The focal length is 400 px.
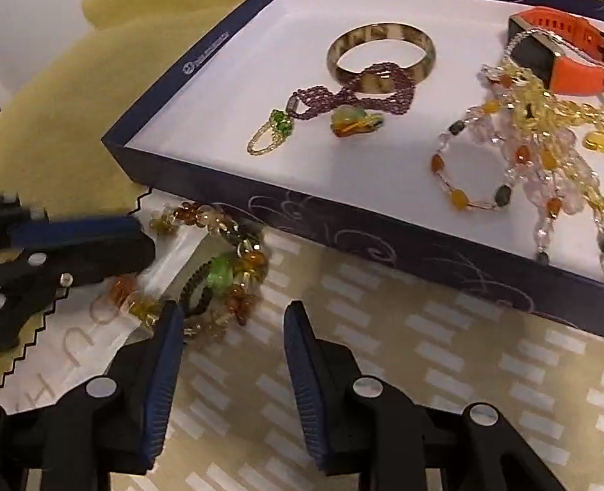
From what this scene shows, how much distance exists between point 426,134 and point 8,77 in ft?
4.351

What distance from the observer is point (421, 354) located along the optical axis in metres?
0.119

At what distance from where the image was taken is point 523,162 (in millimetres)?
134

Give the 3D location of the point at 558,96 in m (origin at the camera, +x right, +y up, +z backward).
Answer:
(0.131, 0.067, -0.154)

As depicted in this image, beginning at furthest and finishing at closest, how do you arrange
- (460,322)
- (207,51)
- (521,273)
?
1. (207,51)
2. (460,322)
3. (521,273)

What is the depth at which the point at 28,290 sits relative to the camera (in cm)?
10.4

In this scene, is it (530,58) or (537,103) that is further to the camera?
(530,58)

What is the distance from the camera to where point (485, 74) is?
0.168 metres

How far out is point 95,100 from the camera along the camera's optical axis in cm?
28.3

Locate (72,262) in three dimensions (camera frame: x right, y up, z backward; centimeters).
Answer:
(-8.4, -0.8, -12.8)

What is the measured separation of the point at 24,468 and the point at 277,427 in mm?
76

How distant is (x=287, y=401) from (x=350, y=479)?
3.3cm

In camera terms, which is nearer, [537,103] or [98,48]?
[537,103]

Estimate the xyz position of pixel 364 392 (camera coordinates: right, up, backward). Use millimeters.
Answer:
(14, -32, -81)

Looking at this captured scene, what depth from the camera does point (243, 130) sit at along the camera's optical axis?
19.8 centimetres

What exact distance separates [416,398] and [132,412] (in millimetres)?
81

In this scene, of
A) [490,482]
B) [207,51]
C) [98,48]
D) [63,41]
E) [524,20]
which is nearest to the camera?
[490,482]

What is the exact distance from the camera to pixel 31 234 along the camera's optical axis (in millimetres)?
137

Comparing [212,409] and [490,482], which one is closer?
[490,482]

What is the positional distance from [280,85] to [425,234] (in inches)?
5.61

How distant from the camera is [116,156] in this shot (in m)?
0.182

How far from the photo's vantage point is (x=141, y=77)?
282 millimetres

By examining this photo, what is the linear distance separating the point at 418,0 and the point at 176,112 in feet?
0.559
